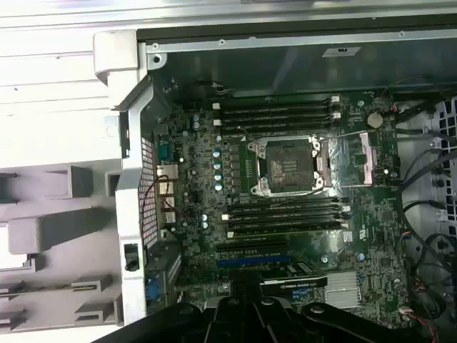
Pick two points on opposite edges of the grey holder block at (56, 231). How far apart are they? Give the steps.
Physical size ~ 2.7 cm
Endpoints: (54, 214), (58, 243)
Size in pixels = sqrt((58 - 54)**2 + (243 - 214)**2) = 29 px
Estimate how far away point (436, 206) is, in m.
0.37
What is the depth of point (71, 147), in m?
0.37
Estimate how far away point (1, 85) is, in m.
0.37
